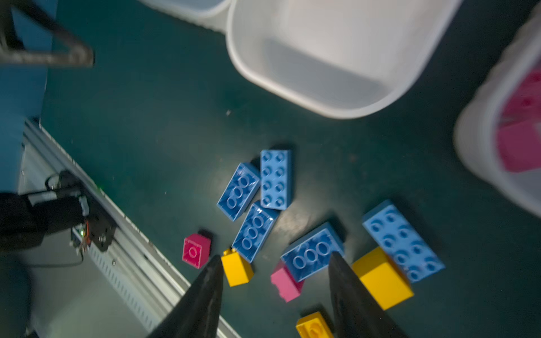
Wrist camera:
Turn the image upside down: which of the blue brick at <391, 230> or the small pink brick at <290, 288> would now appear lower?
=> the blue brick
Which of the blue brick at <391, 230> or the small pink brick at <290, 288> has the larger y coordinate if y increases downward in the image?
=> the small pink brick
Is the statement 'the blue brick at <391, 230> is to the right of the gripper, as the camera sees it' true or false?
=> true
As a diptych made by cutting this image in two, which panel omits the yellow brick at <384, 280>, right or left?
=> left
If the small pink brick at <290, 288> is to end up where the yellow brick at <384, 280> is now, must it go right or left in the camera view?
=> right
Suppose the blue brick at <391, 230> leans over sideways onto the small pink brick at <290, 288>. Which side of the blue brick at <391, 230> should be propped, right or left, camera's view?
=> left
